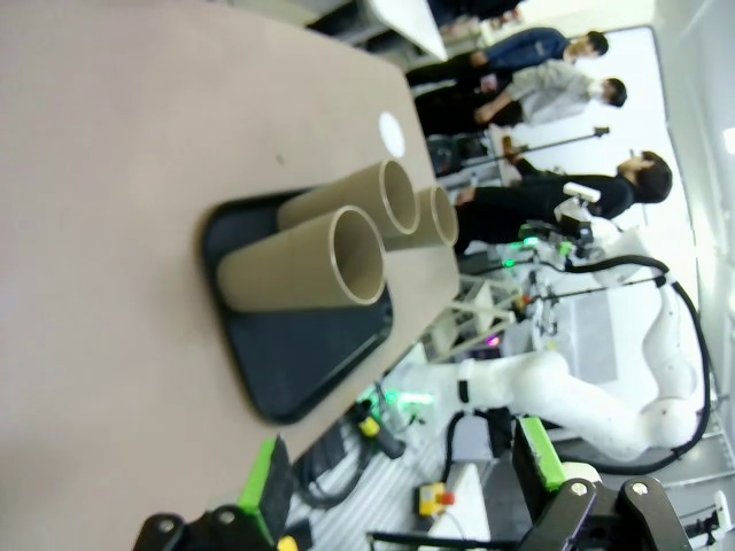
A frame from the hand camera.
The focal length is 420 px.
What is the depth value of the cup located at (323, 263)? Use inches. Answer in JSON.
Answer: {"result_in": 13.0}
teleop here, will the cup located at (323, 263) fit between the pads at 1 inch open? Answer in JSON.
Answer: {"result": false}
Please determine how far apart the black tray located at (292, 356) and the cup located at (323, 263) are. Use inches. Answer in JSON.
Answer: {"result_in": 8.0}
